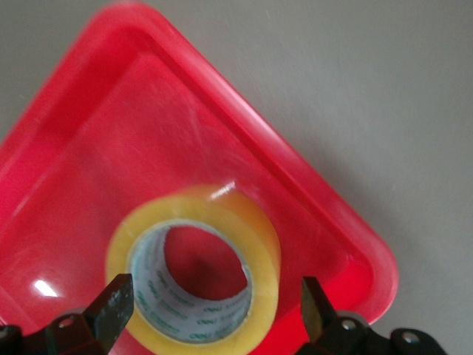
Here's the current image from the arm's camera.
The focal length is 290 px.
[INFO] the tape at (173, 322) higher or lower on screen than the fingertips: lower
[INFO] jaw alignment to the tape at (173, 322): 35 mm left / 45 mm down
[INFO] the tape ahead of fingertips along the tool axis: 31 mm
